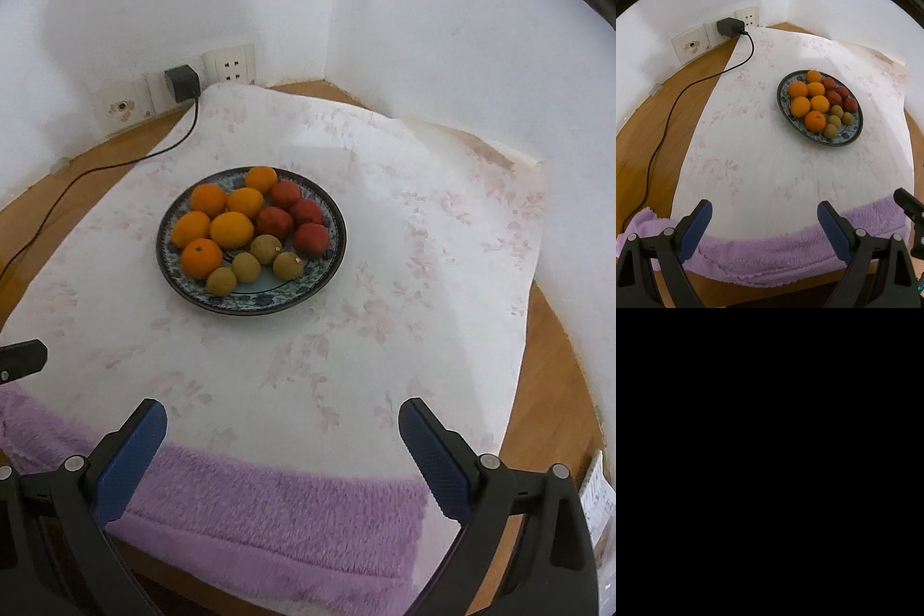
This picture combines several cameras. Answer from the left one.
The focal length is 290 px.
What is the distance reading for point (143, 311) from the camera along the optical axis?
23.0 centimetres

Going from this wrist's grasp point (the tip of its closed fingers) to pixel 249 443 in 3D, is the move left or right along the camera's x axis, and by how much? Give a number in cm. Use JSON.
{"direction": "left", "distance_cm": 3.3}

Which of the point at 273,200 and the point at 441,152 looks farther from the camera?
the point at 441,152

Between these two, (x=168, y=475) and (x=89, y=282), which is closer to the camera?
(x=168, y=475)

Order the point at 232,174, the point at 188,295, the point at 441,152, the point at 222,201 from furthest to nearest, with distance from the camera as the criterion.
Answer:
the point at 441,152
the point at 232,174
the point at 222,201
the point at 188,295

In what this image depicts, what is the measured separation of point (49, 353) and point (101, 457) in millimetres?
239

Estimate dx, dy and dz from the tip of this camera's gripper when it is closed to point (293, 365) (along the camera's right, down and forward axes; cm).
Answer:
(-0.1, 0.4, 10.0)

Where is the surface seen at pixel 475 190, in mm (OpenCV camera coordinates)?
(231, -160, 326)

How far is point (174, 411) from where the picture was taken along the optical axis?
0.200 m

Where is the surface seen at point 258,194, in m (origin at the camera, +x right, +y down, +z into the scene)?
(-0.045, -0.106, 0.256)

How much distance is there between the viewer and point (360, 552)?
161 millimetres

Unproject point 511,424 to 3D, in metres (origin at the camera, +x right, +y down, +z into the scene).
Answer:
(0.208, 0.113, 0.224)

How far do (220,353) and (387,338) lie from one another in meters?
0.141

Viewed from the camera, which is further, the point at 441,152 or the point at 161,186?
the point at 441,152

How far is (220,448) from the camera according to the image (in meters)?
0.194

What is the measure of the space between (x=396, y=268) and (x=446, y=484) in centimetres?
23.1

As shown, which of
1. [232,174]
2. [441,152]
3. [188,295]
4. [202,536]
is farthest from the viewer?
[441,152]

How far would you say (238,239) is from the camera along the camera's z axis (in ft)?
0.792

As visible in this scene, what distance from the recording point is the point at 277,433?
0.204 meters

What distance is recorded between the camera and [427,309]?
0.858ft

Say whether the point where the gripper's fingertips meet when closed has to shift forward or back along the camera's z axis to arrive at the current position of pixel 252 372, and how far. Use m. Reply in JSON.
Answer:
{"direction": "forward", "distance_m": 0.093}

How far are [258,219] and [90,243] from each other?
19.9 cm

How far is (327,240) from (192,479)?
8.72 inches

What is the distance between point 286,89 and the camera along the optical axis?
0.426m

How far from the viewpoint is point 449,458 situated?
70 mm

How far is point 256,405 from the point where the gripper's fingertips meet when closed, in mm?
95

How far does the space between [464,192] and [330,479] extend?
37.9cm
